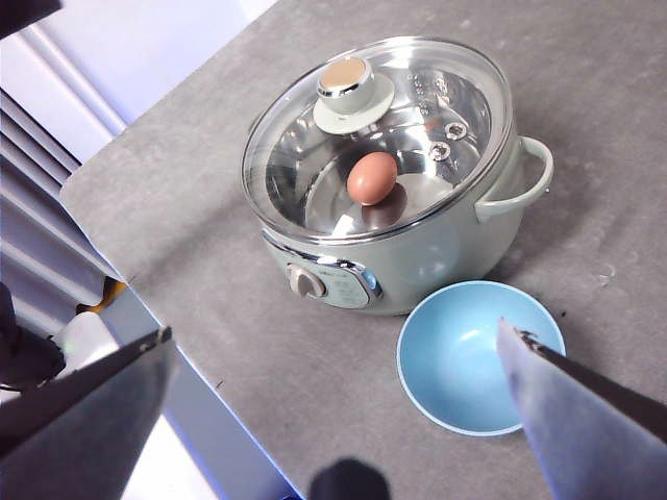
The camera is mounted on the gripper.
- What's the fingertip-to-target distance if the target is the lid at (x=424, y=101)?
- ~36.7 centimetres
- What's the left-right separation from the fingertips to the brown egg at (x=371, y=179)?
- right by 2.9 centimetres
- what's the forward distance to the brown egg at (x=371, y=179) from the fingertips along the gripper's pointing direction
- ~32.3 centimetres
